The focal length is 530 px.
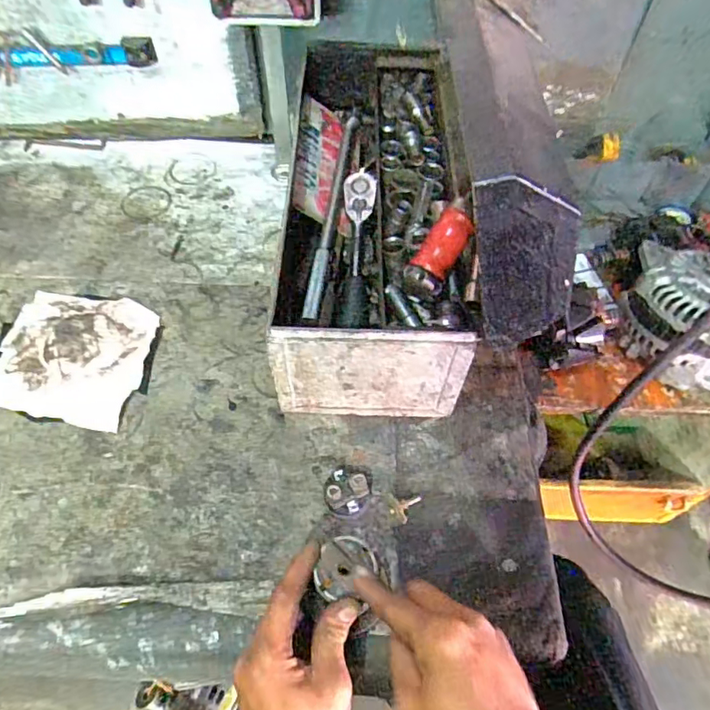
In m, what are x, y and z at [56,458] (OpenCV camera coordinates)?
(-0.309, 0.107, 0.550)

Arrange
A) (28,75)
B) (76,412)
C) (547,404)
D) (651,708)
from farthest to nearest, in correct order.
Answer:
1. (28,75)
2. (547,404)
3. (76,412)
4. (651,708)

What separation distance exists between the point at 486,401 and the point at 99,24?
0.701 m

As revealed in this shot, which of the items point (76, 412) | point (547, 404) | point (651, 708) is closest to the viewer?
point (651, 708)

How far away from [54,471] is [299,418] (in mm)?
253

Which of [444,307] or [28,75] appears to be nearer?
[444,307]

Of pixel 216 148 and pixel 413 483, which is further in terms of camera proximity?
pixel 216 148

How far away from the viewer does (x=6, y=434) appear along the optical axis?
1.853ft

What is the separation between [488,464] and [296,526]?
0.672ft

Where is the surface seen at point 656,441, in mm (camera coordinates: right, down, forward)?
(604, 172, 1066)

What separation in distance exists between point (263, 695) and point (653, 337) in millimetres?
565

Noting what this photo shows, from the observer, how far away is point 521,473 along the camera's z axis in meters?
0.544

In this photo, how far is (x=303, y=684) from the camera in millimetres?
365

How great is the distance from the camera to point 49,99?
2.567 ft

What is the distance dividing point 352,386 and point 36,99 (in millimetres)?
667

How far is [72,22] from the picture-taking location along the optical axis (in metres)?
0.704

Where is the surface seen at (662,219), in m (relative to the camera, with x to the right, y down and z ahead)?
(0.433, -0.191, 0.751)

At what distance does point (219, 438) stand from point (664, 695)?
3.109 ft

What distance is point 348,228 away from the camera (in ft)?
2.109

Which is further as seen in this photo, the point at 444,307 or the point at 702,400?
the point at 702,400

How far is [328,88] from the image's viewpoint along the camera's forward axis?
0.728 m

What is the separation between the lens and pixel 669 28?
0.751 m

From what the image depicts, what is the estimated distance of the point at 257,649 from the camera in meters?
0.368
